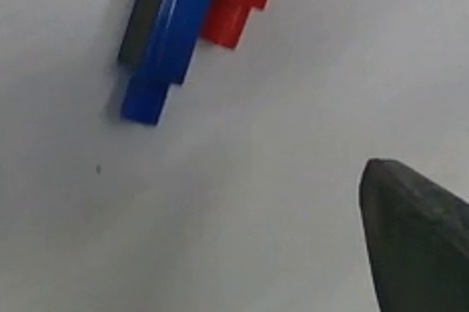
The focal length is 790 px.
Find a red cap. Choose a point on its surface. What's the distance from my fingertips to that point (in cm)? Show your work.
Where the fingertips would meet: at (157, 172), depth ≈ 14.9 cm
Red cap: at (225, 25), depth ≈ 17.2 cm
Forward = object depth − fingertip depth = 17.2 − 14.9 = 2.3 cm
Right of the fingertips ≈ 1.4 cm
Down from the fingertips ≈ -3.0 cm
Total distance = √(forward² + right² + down²) = √(2.3² + 1.4² + (-3.0)²) = 4.0 cm
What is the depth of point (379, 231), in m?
0.139
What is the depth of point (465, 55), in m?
0.217
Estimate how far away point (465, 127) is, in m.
0.225
